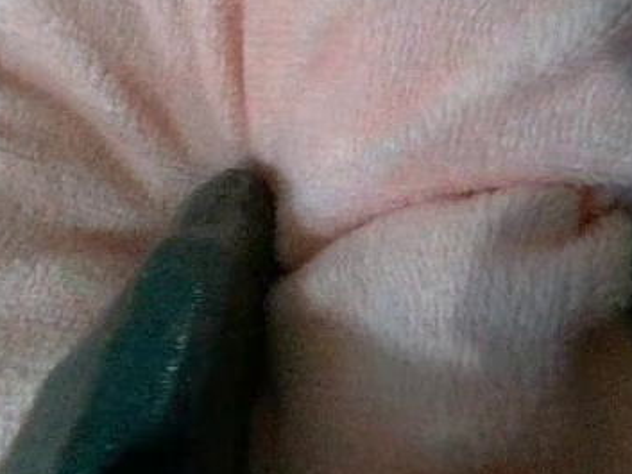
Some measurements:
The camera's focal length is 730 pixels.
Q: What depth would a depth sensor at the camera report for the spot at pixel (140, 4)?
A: 3.8 inches
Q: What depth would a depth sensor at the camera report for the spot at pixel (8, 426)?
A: 3.2 inches
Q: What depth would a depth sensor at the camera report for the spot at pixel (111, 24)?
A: 3.9 inches
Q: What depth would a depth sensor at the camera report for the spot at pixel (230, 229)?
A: 3.3 inches
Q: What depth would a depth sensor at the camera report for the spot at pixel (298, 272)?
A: 3.3 inches
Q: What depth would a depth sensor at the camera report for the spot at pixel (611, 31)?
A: 2.5 inches
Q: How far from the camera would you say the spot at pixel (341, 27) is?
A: 3.0 inches
